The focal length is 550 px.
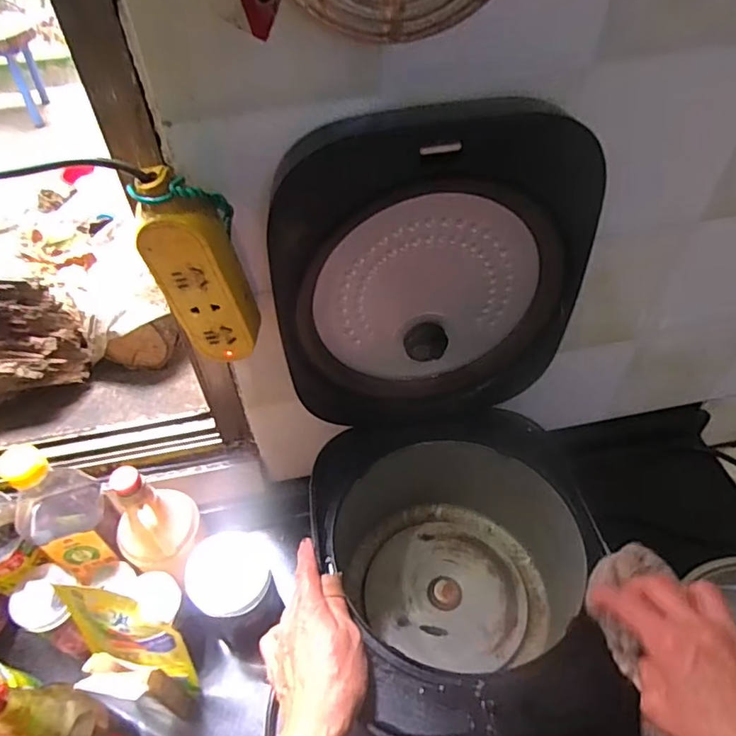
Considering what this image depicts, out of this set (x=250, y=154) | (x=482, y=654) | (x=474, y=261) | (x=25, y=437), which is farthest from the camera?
(x=25, y=437)

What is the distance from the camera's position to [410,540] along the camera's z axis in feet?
2.05

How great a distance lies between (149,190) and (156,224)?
0.02 m

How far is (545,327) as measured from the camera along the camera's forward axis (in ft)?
1.70

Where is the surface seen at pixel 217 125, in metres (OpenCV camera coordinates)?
(-0.102, -0.162, 0.374)

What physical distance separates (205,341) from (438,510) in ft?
1.17

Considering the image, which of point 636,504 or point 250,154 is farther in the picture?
point 636,504

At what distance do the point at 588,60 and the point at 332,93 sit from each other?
0.599 feet

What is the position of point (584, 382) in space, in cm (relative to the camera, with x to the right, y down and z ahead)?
(25.8, 1.8, 67.3)

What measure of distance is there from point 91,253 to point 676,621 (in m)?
0.83

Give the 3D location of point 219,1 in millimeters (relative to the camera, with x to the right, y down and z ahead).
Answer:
(-86, -211, 326)

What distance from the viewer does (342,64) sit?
0.36m

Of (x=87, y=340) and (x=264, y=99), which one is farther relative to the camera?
(x=87, y=340)

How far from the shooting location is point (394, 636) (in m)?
0.55

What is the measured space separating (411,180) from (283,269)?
113 mm

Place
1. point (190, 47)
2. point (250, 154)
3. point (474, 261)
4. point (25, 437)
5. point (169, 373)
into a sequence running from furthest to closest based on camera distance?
point (169, 373) → point (25, 437) → point (474, 261) → point (250, 154) → point (190, 47)

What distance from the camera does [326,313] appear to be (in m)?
0.47

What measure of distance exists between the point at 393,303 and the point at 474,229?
91 mm

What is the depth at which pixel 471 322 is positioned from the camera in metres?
0.51

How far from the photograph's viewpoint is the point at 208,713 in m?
0.55

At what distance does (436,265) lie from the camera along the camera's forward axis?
465 millimetres

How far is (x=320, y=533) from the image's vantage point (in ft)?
1.63

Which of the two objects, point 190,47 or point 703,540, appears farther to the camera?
point 703,540
